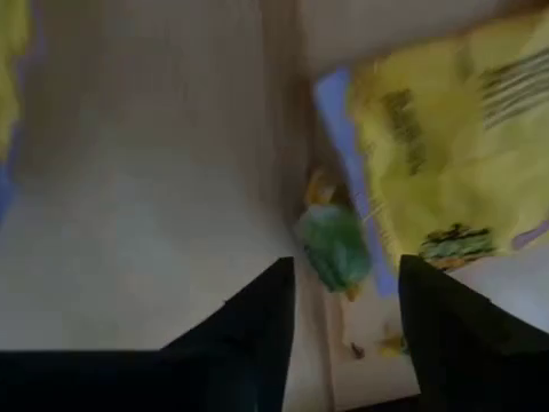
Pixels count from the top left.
In Hebrew reading order, which of the yellow packet at (471, 136) or the small green wrapped sweet at (335, 247) would be read last? the small green wrapped sweet
If one person said the small green wrapped sweet at (335, 247) is left of the yellow packet at (471, 136) and another said the yellow packet at (471, 136) is left of the small green wrapped sweet at (335, 247), which claim would be right, the first claim or the second claim? the first claim
